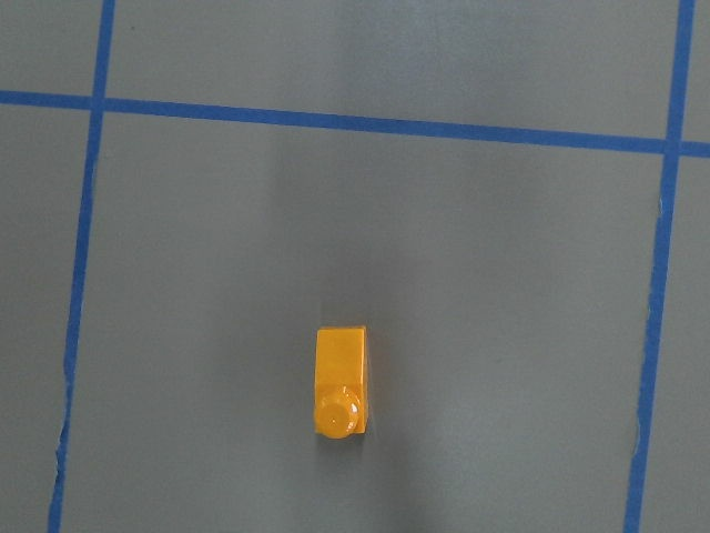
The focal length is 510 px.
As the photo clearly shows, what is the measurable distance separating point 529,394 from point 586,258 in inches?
3.91

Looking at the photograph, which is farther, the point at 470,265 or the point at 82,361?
the point at 82,361

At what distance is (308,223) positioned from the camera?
1.183 feet

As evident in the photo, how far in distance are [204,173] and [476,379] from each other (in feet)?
0.783

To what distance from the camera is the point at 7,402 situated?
1.240 feet

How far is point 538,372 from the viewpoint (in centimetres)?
34.6

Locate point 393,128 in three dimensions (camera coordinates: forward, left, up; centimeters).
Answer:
(35.6, -2.6, 9.5)

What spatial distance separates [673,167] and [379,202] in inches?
7.72

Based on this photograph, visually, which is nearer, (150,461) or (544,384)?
(544,384)

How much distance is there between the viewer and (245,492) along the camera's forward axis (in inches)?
14.27

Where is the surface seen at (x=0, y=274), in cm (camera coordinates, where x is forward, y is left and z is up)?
(38.0, 26.4, -0.7)

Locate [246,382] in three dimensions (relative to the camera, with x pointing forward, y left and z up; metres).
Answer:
(0.363, 0.078, -0.083)

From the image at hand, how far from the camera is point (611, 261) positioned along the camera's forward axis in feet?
1.123

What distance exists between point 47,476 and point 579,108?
459 mm

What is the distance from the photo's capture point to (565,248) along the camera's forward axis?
1.132 feet

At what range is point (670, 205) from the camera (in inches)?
13.36

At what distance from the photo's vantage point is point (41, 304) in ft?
1.236

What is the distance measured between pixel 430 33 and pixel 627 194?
6.77 inches

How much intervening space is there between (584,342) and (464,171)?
0.460ft

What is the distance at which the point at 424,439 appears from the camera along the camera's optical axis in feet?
1.155
